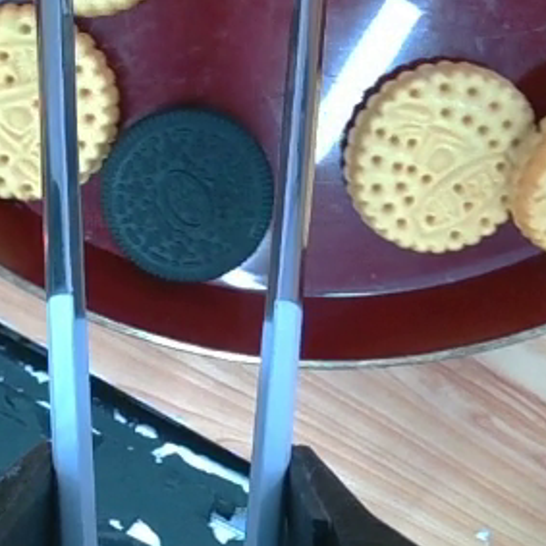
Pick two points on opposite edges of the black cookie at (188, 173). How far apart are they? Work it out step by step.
Real size ≈ 4.4 cm
Edge pixels: (188, 109), (188, 280)
Size in the image = 280 - 109 = 171 px
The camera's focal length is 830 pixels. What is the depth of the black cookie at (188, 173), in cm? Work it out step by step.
Depth = focal length × real size / size in the image = 830 × 4.4 / 171 = 21.4 cm
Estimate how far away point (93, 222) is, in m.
0.228
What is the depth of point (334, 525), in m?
0.101
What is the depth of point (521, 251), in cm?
23.2
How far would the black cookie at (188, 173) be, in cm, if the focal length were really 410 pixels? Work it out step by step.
Depth = focal length × real size / size in the image = 410 × 4.4 / 171 = 10.5 cm
